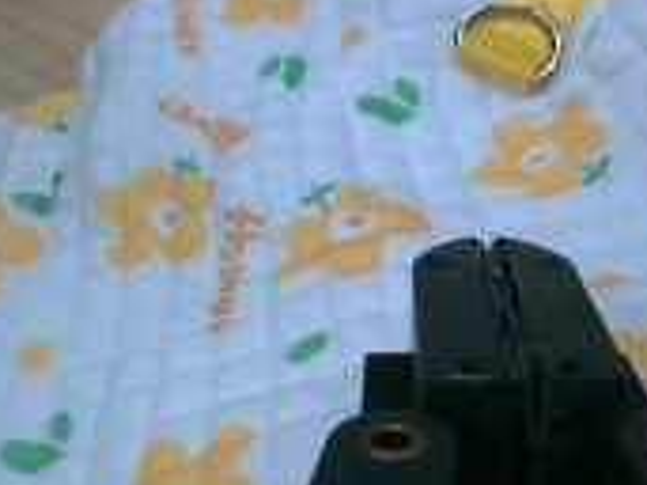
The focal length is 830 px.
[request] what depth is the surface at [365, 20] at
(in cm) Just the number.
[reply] 20.2
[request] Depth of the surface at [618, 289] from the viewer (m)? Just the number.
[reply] 0.120
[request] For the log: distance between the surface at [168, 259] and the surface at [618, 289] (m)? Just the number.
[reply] 0.094
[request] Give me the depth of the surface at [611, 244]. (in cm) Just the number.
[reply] 14.3
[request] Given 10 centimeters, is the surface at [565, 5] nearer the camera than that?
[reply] No.
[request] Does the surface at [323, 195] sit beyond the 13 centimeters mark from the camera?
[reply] Yes.
